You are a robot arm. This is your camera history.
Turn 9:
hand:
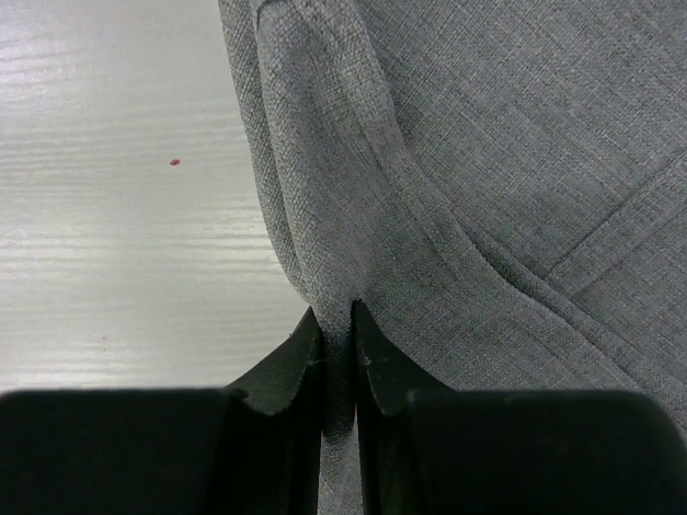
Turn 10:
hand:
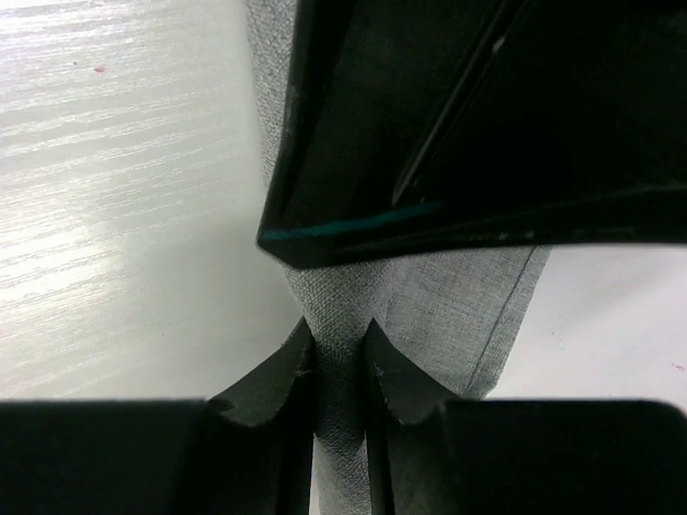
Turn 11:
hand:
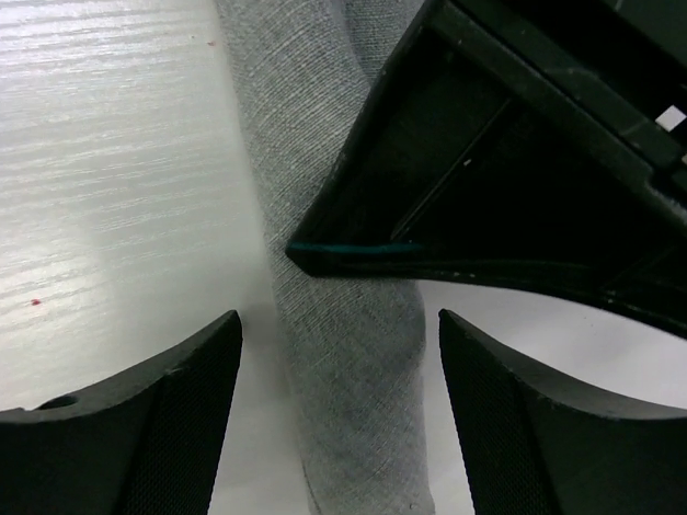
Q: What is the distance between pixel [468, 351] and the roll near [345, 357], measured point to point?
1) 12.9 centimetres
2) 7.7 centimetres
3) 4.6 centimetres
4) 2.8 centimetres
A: 3
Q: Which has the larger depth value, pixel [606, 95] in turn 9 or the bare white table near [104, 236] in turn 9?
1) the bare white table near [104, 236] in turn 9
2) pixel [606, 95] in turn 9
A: 1
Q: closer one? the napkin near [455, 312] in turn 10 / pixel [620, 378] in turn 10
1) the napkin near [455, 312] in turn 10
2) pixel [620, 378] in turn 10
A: 1
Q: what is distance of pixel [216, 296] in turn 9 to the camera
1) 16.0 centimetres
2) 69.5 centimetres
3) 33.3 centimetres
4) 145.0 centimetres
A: 1
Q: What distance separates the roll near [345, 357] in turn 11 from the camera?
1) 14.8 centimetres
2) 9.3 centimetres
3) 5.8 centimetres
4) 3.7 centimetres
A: 1
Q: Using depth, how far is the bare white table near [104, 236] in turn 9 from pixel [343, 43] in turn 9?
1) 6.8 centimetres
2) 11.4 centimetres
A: 2
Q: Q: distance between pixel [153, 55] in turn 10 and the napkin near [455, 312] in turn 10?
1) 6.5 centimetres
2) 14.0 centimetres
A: 2
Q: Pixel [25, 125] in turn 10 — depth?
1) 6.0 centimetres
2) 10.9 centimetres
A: 2
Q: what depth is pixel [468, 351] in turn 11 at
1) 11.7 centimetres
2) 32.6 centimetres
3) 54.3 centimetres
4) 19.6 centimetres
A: 1
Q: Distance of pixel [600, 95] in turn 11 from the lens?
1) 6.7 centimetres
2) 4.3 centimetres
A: 1
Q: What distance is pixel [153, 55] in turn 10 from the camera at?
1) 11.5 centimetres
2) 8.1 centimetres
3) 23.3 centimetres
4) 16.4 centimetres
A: 1
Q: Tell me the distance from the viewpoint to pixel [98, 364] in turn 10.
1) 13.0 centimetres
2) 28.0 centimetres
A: 1
